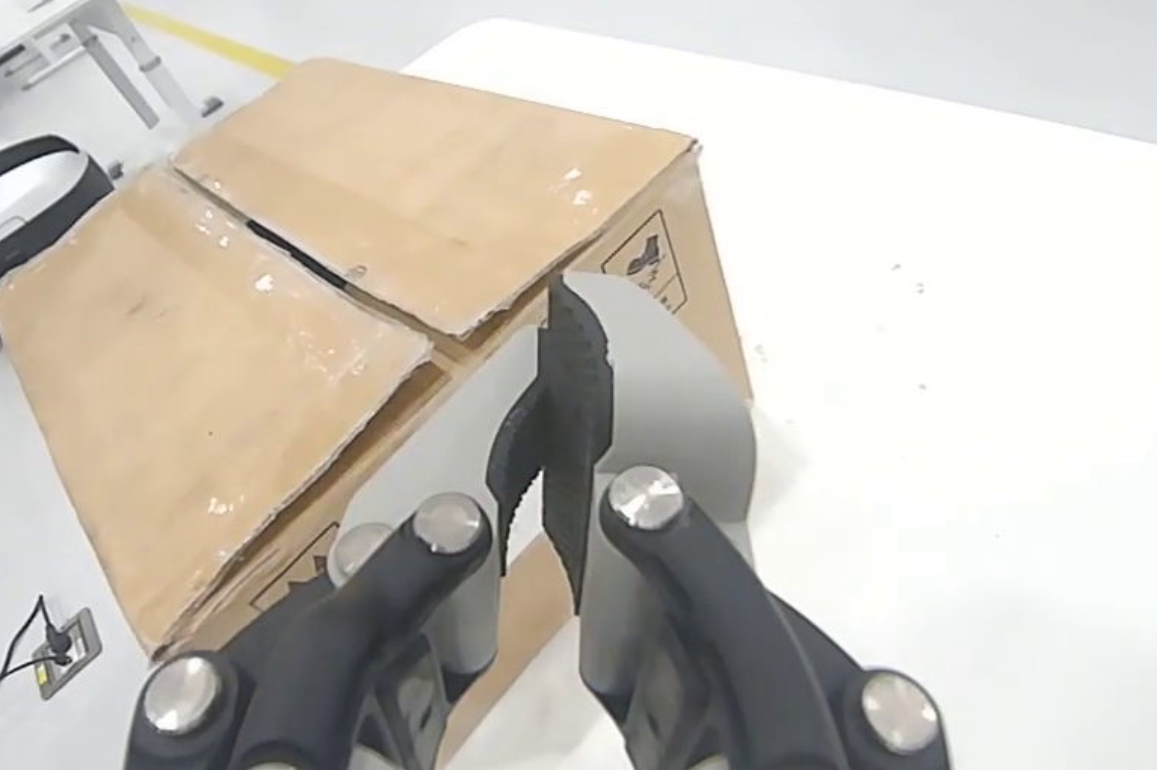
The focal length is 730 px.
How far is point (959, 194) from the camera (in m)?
0.417
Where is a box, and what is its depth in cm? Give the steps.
Location: (224, 351)
Opposite edges: (54, 456), (694, 142)
Apparent span = sqrt((694 - 54)^2 + (456 - 142)^2) = 713 px
Actual span: about 26.2 cm
Depth = focal length * actual span / apparent span = 730 * 26.2 / 713 = 26.8 cm
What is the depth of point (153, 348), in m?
0.287
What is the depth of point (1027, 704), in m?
0.251
